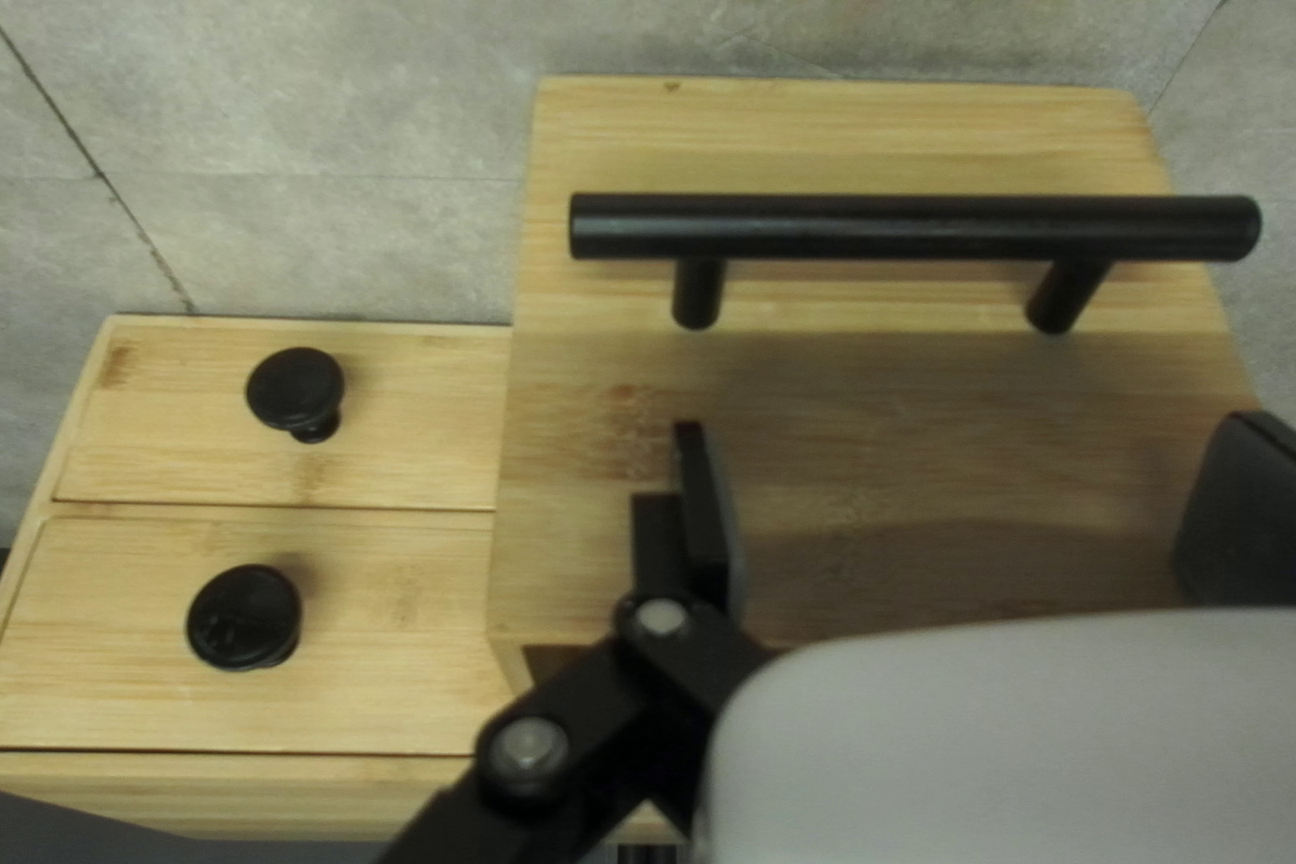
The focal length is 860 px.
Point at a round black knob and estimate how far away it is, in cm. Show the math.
Location: (298, 376)
Endpoints: (255, 369), (337, 409)
Size in pixels = sqrt((337 - 255)^2 + (409 - 369)^2) = 91 px
Actual size ≈ 3.0 cm
Depth = focal length * actual size / size in pixels = 860 * 3.0 / 91 = 28.4 cm
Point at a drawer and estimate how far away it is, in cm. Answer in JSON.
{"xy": [170, 445], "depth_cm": 28.9}
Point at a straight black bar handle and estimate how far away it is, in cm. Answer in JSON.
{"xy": [1082, 232], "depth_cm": 15.3}
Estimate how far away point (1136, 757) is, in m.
0.070
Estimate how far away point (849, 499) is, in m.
0.162
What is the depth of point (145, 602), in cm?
26.1
